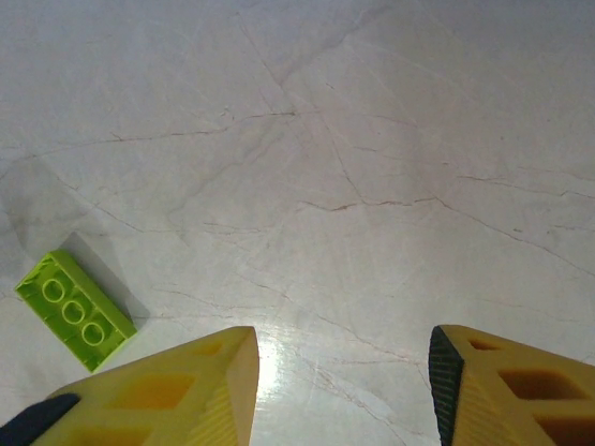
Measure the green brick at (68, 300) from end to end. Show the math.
Actual size ≈ 6.3 cm
Edges: (36, 266), (114, 350)
Apparent size = √((114 − 36)² + (350 − 266)²) = 115 px
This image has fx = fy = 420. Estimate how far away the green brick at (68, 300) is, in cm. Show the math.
Distance from the camera = focal length × actual size ÷ apparent size = 420 × 6.3 ÷ 115 = 23.0 cm
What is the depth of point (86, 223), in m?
0.233
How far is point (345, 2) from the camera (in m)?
0.205
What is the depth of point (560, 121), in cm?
19.7
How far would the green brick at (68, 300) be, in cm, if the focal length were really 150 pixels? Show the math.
Distance from the camera = focal length × actual size ÷ apparent size = 150 × 6.3 ÷ 115 = 8.2 cm
